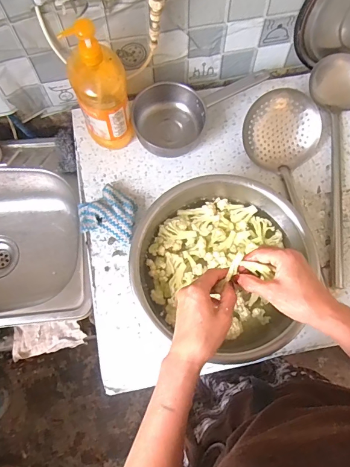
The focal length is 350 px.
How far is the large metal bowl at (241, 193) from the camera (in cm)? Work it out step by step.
Edge pixels: (128, 269), (320, 269)
Actual size ≈ 35.0 cm
Size in the image = 320 - 128 = 192 px
Distance = focal length * actual size / size in the image = 350 * 35.0 / 192 = 63.8 cm
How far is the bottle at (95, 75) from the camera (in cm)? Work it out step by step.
Edge pixels: (76, 20), (124, 147)
Actual size ≈ 25.0 cm
Size in the image = sqrt((124 - 76)^2 + (147 - 20)^2) = 136 px
Distance = focal length * actual size / size in the image = 350 * 25.0 / 136 = 64.3 cm
